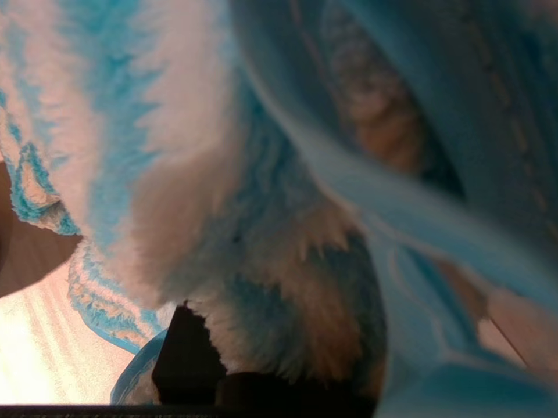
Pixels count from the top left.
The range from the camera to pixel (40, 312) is 183 mm.
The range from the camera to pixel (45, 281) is 188 mm.
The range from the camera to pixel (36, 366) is 176 mm.
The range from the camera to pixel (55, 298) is 186 mm.
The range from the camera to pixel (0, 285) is 184 mm.
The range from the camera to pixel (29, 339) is 179 mm.
